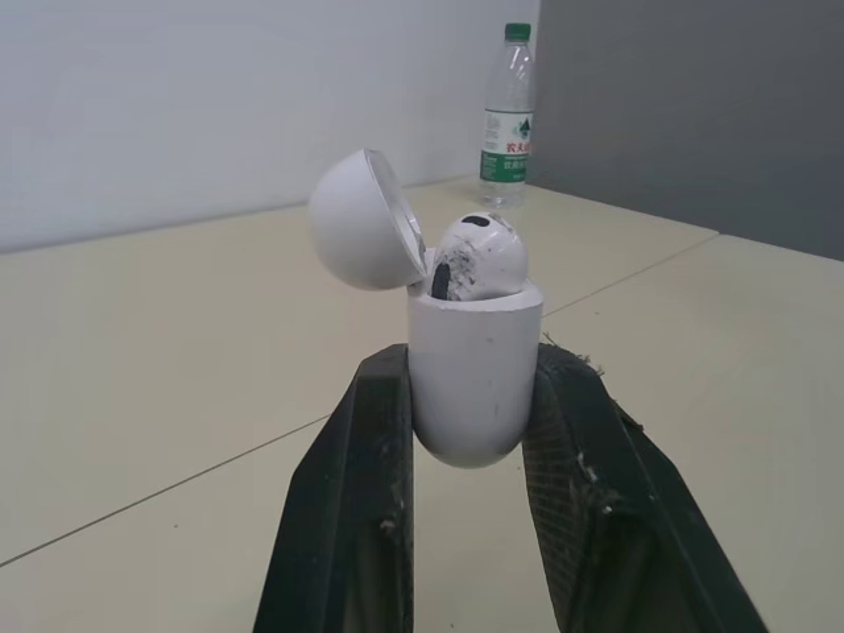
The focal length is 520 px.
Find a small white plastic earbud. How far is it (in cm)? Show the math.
Location: (482, 253)
Endpoints: (434, 256), (526, 256)
Span in pixels = 526 − 434 = 92 px
Actual span ≈ 1.4 cm
Depth = focal length × actual span / span in pixels = 520 × 1.4 / 92 = 7.9 cm
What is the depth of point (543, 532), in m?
0.07
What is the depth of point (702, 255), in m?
0.59
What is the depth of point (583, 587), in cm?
6.4
